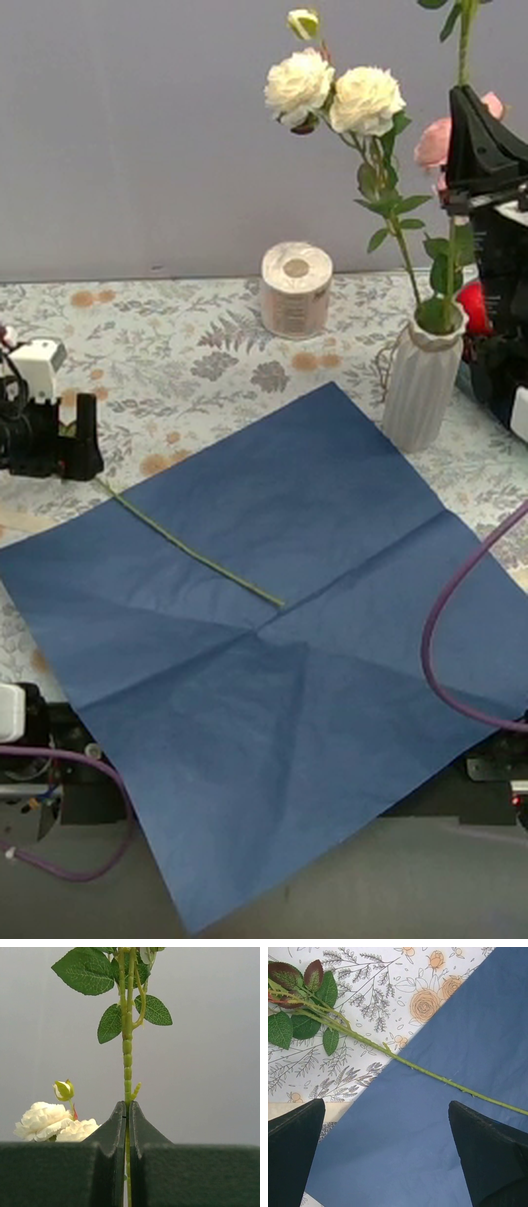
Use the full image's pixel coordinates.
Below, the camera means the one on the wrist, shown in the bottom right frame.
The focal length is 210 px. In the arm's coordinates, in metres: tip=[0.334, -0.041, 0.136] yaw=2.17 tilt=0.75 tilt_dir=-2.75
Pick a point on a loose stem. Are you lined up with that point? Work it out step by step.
Loose stem: at (437, 1077)
Where the gripper would land if it went straight down: (369, 1080)
Offset right in the picture ≈ 0.087 m
Offset up in the picture ≈ 0.002 m
Picture right, in the arm's axes = (cos(yaw), sin(yaw)) = (cos(2.17), sin(2.17)) = (-0.564, 0.826)
Picture up, in the arm's axes = (-sin(yaw), cos(yaw)) = (-0.826, -0.564)
Move = offset right × picture right + offset up × picture up = 0.087 × (-0.564, 0.826) + 0.002 × (-0.826, -0.564) = (-0.051, 0.071) m
New position = tip + move = (0.334, -0.041) + (-0.051, 0.071) = (0.283, 0.030) m
Length of the move = √((-0.051)² + 0.071²) = 0.087 m
Lined up (within 0.02 m)? 0.087 ≥ 0.02, so no
